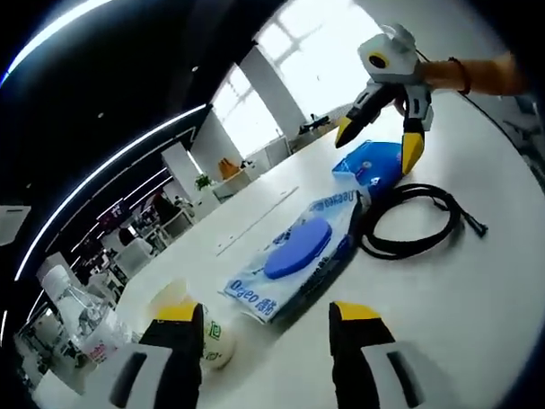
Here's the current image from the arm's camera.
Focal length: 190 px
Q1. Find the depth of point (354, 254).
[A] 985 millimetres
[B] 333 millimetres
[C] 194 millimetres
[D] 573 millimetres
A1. C

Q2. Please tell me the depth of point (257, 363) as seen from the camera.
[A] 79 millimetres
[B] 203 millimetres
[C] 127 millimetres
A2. C

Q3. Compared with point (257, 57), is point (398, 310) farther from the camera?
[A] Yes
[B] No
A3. B

